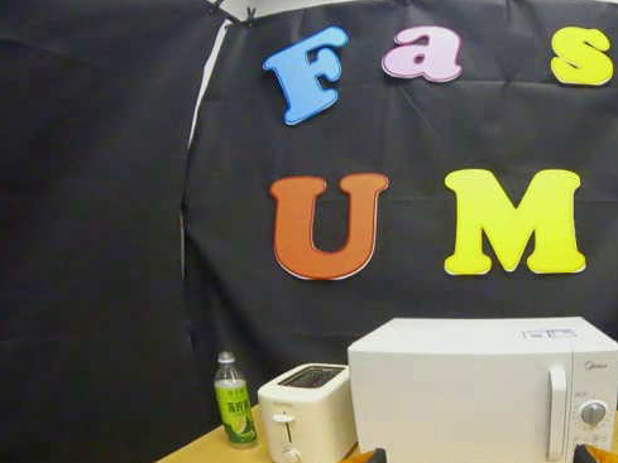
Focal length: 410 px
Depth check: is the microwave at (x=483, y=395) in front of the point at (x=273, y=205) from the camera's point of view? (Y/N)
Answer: Y
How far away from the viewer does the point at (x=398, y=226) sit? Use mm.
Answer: about 965 mm
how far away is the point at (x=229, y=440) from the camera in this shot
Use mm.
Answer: about 669 mm
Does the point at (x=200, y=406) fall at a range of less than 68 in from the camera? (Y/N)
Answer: Y
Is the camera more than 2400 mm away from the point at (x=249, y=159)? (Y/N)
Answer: N
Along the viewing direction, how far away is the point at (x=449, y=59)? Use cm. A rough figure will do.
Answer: about 100 cm
